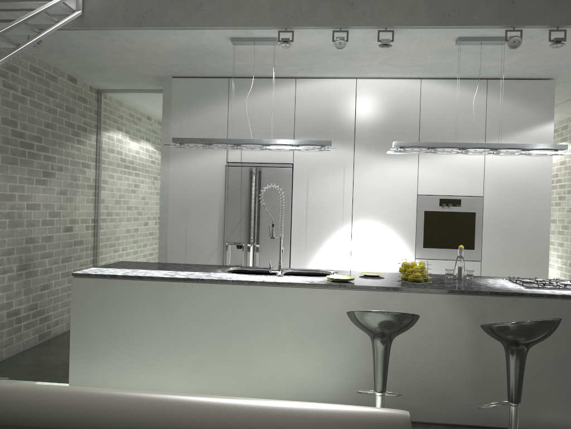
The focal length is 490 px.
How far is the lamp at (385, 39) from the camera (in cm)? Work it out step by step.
Edges: (385, 29), (385, 48)
True size ≈ 15.3 cm
Apparent size = 48 − 29 = 19 px
Distance from the camera = focal length × true size / apparent size = 490 × 15.3 / 19 = 394.6 cm
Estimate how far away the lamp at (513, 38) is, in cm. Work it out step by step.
Edges: (513, 28), (513, 49)
True size ≈ 16.1 cm
Apparent size = 49 − 28 = 21 px
Distance from the camera = focal length × true size / apparent size = 490 × 16.1 / 21 = 375.7 cm
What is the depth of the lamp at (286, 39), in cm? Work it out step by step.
Edges: (286, 29), (286, 48)
True size ≈ 15.6 cm
Apparent size = 48 − 29 = 19 px
Distance from the camera = focal length × true size / apparent size = 490 × 15.6 / 19 = 402.3 cm
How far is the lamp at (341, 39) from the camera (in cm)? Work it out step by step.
Edges: (340, 29), (340, 49)
True size ≈ 16.3 cm
Apparent size = 49 − 29 = 20 px
Distance from the camera = focal length × true size / apparent size = 490 × 16.3 / 20 = 399.4 cm
